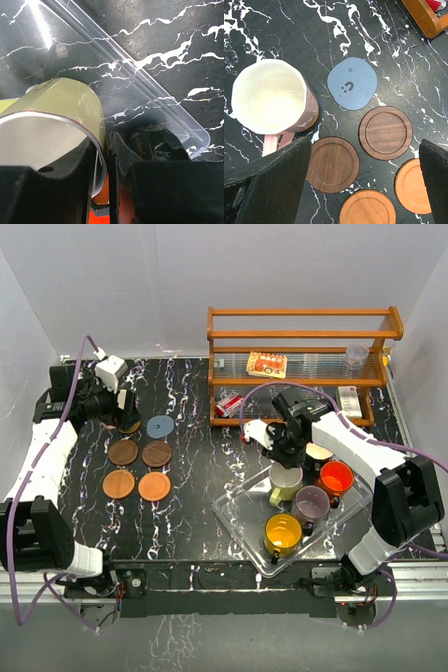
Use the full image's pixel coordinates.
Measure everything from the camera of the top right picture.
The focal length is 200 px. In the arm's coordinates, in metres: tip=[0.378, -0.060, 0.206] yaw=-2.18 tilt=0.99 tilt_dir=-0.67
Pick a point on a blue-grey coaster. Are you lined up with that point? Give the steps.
Blue-grey coaster: pixel (353, 83)
Spot straight below the gripper: (355, 143)
Gap right in the picture ≈ -0.006 m
Gap up in the picture ≈ 0.099 m
Picture right, in the arm's axes = (cos(yaw), sin(yaw)) = (cos(-2.18), sin(-2.18)) = (-0.572, -0.820)
Picture up, in the arm's axes = (-sin(yaw), cos(yaw)) = (0.820, -0.572)
Move = gap right * picture right + gap up * picture up = -0.006 * (-0.572, -0.820) + 0.099 * (0.820, -0.572) = (0.085, -0.052) m
New position = tip + move = (0.378, -0.060) + (0.085, -0.052) = (0.463, -0.112) m
Length of the move = sqrt(0.085^2 + (-0.052)^2) = 0.100 m
Lined up (within 0.02 m)? 0.100 >= 0.02, so no
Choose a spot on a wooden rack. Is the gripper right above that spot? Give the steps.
Wooden rack: pixel (432, 21)
Spot straight below the gripper: (355, 143)
Gap right in the picture ≈ 0.118 m
Gap up in the picture ≈ 0.192 m
Picture right, in the arm's axes = (cos(yaw), sin(yaw)) = (cos(-2.18), sin(-2.18)) = (-0.572, -0.820)
Picture up, in the arm's axes = (-sin(yaw), cos(yaw)) = (0.820, -0.572)
Move = gap right * picture right + gap up * picture up = 0.118 * (-0.572, -0.820) + 0.192 * (0.820, -0.572) = (0.090, -0.207) m
New position = tip + move = (0.378, -0.060) + (0.090, -0.207) = (0.468, -0.267) m
Length of the move = sqrt(0.090^2 + (-0.207)^2) = 0.226 m
Lined up (within 0.02 m)? 0.226 >= 0.02, so no
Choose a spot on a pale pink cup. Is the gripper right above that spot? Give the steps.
Pale pink cup: pixel (274, 99)
Spot straight below the gripper: (355, 143)
Gap right in the picture ≈ -0.107 m
Gap up in the picture ≈ 0.055 m
Picture right, in the arm's axes = (cos(yaw), sin(yaw)) = (cos(-2.18), sin(-2.18)) = (-0.572, -0.820)
Picture up, in the arm's axes = (-sin(yaw), cos(yaw)) = (0.820, -0.572)
Move = gap right * picture right + gap up * picture up = -0.107 * (-0.572, -0.820) + 0.055 * (0.820, -0.572) = (0.106, 0.056) m
New position = tip + move = (0.378, -0.060) + (0.106, 0.056) = (0.484, -0.004) m
Length of the move = sqrt(0.106^2 + 0.056^2) = 0.120 m
Lined up (within 0.02 m)? 0.120 >= 0.02, so no
